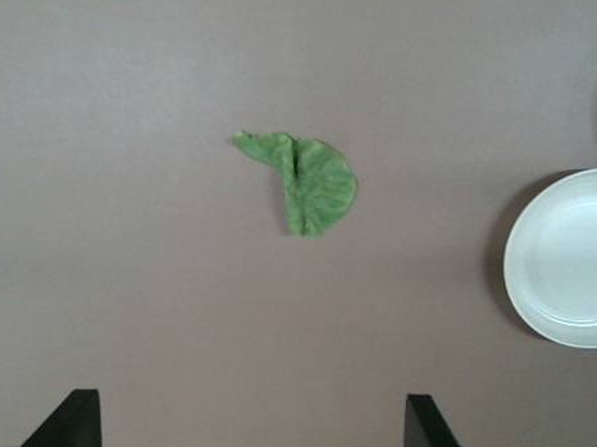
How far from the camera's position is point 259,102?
1.863 ft

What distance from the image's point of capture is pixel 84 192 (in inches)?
23.53

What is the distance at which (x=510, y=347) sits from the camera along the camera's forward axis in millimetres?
605

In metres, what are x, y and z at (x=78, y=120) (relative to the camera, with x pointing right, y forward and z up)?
(-0.251, 0.582, 0.117)

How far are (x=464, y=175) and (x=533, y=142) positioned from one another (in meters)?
0.08

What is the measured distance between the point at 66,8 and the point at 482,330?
0.59 meters

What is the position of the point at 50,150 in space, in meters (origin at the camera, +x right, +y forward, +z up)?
(-0.288, 0.590, 0.085)

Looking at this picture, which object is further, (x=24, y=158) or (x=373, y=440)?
(x=373, y=440)

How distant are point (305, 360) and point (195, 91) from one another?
33.8cm

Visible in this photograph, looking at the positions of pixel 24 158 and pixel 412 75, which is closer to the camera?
pixel 412 75

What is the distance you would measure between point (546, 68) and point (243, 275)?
398 mm

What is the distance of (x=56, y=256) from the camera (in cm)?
61.4

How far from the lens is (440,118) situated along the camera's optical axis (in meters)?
0.56

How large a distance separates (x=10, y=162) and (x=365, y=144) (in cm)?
41.2

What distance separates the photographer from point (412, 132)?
565 millimetres

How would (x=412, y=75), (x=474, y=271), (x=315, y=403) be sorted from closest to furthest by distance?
(x=412, y=75) → (x=474, y=271) → (x=315, y=403)

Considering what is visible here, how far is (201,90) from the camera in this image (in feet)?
1.86

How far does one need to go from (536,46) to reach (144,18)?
0.42 meters

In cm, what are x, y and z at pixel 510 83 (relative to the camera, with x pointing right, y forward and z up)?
(22.4, 55.0, 14.8)

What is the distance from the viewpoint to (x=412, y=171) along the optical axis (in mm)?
573

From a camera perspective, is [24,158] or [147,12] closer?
[147,12]

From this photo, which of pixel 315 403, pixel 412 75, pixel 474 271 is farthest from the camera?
pixel 315 403

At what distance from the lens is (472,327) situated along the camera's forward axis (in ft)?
1.98
